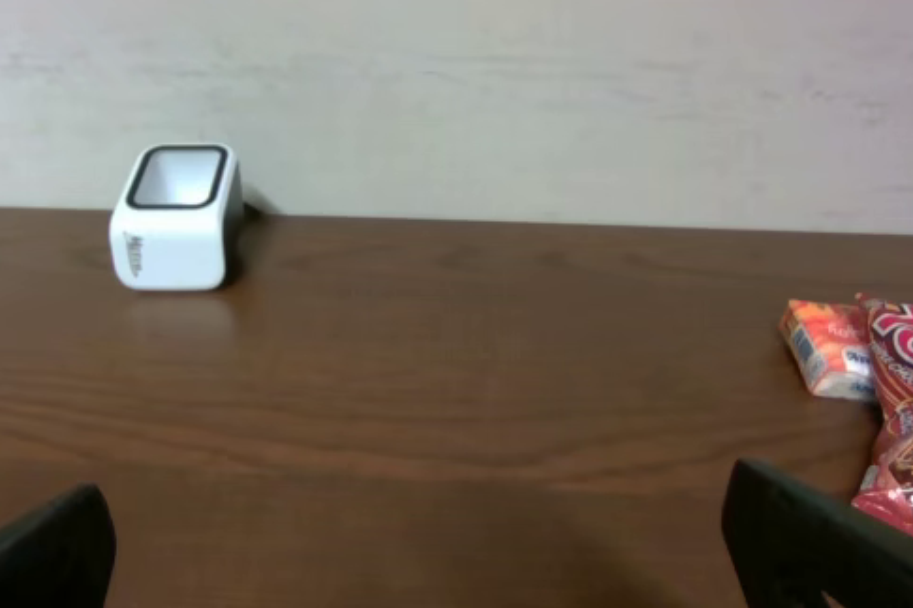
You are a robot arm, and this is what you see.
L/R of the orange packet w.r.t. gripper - right
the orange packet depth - 40 cm
